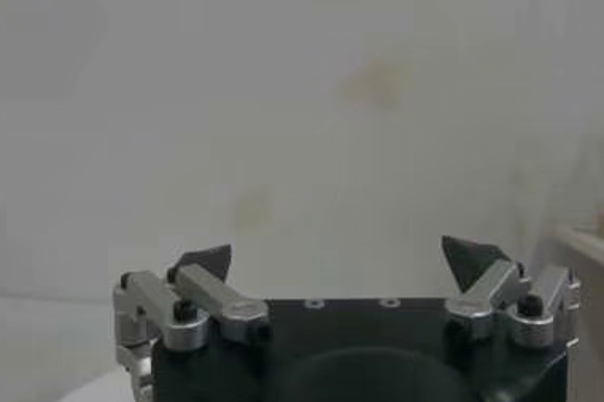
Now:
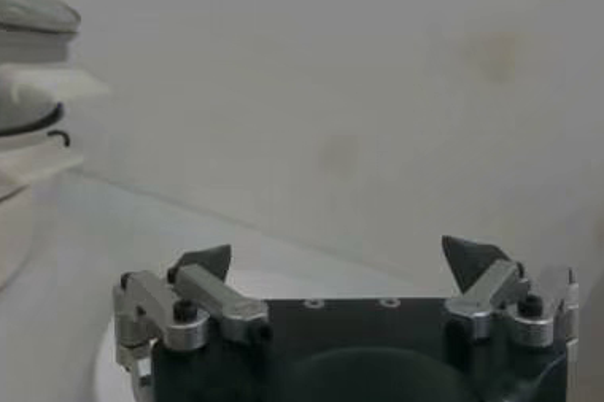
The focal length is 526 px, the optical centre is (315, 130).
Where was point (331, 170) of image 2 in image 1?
[246, 229]
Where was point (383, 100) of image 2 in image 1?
[282, 150]
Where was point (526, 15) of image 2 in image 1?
[398, 42]
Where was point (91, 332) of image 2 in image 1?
out of view
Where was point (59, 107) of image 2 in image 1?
out of view
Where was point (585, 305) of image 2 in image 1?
hidden
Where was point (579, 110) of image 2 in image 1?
[467, 120]
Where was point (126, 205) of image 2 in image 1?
[37, 315]
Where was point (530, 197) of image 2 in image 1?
[443, 212]
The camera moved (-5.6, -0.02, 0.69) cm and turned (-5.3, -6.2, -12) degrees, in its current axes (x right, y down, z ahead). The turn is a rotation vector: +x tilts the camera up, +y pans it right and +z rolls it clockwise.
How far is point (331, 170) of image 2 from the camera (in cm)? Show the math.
In image 1: (246, 229)
Lens distortion: small
Corrected for the turn = (246, 229) rotated by (5.3, 6.2, 12) degrees = (290, 169)
Shift in x = 290 - 331 = -41 px
Pixels from centre = 290 - 315 = -25 px
Depth = (focal length * move right - pixels from centre * move ahead) / shift = (526 * (-5.6) - (-25) * 0.69) / (-41) = (-2945.6 - (-17.25)) / (-41) = -2928.35 / (-41) = 71.4 cm
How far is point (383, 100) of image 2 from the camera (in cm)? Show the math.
In image 1: (282, 150)
Lens distortion: small
Corrected for the turn = (282, 150) rotated by (5.3, 6.2, 12) degrees = (340, 100)
Shift in x = 340 - 383 = -43 px
Pixels from centre = 340 - 315 = 25 px
Depth = (focal length * move right - pixels from centre * move ahead) / shift = (526 * (-5.6) - 25 * 0.69) / (-43) = (-2945.6 - 17.25) / (-43) = -2962.85 / (-43) = 68.9 cm
